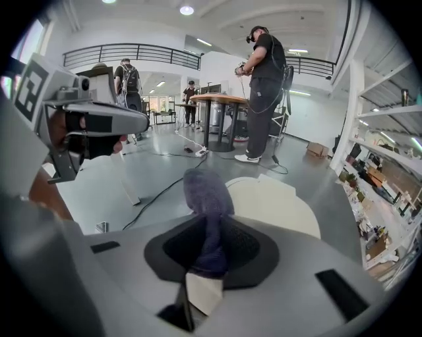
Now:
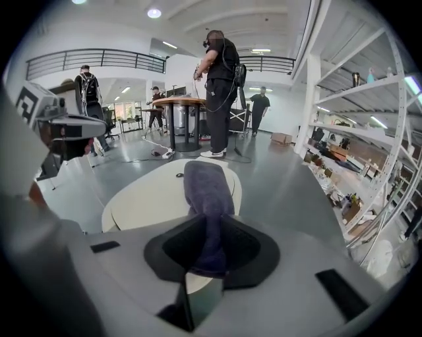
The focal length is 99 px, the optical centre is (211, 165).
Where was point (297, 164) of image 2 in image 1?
[330, 181]
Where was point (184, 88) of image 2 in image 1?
[219, 86]
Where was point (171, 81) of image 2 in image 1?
[206, 78]
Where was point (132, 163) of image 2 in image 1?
[163, 156]
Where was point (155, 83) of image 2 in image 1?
[190, 79]
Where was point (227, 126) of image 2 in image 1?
[268, 130]
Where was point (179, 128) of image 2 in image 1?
[212, 125]
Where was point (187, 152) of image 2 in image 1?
[219, 152]
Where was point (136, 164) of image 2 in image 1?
[167, 158]
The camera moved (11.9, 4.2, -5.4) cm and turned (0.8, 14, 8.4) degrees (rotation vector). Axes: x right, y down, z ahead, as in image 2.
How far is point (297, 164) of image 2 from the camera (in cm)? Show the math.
Same point in image 1: (330, 181)
Lens distortion: too large to triangulate
Depth by eye ≈ 135.4 cm
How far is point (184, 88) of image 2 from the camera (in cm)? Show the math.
Same point in image 1: (219, 86)
Lens distortion: too large to triangulate
Depth by eye ≈ 321.3 cm
